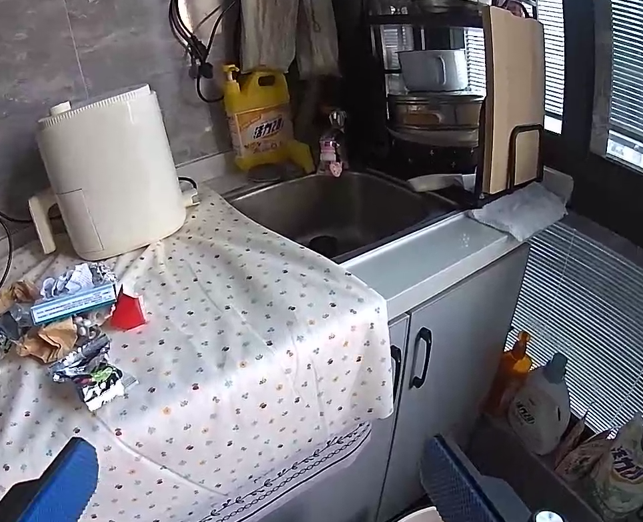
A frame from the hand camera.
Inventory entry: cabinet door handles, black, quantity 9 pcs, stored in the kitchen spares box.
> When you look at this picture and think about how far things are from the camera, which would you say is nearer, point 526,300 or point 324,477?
point 324,477
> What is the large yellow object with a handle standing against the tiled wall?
A plastic jug with a label
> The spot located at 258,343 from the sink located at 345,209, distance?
19.8 inches
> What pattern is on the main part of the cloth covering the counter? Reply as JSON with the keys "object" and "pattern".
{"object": "cloth", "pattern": "small scattered multicoloured marks on white"}
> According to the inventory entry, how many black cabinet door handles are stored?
The entry lists 9 pcs of black cabinet door handles.
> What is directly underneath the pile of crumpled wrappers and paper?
The pile is lying on a patterned white tablecloth.
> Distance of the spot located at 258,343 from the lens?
16.4 inches
